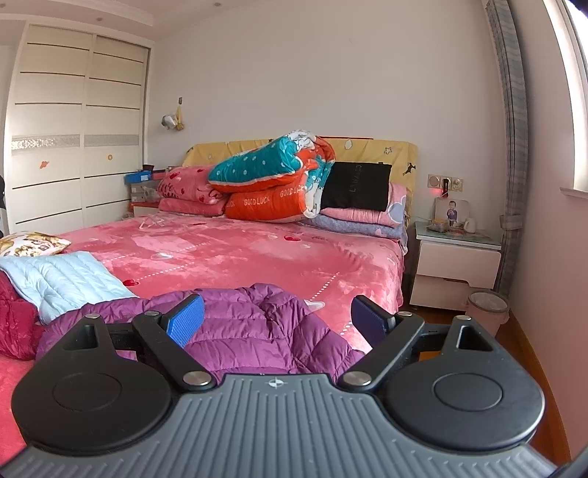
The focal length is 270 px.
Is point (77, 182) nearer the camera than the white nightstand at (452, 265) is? nope
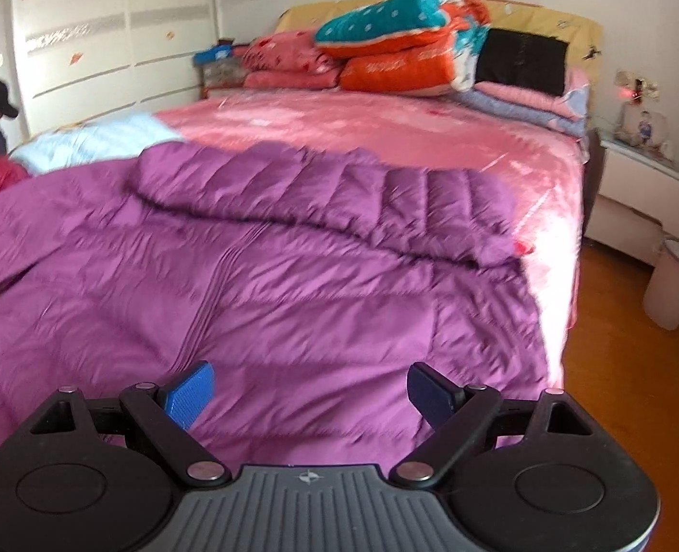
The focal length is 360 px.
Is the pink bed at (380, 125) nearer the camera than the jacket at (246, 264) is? nope
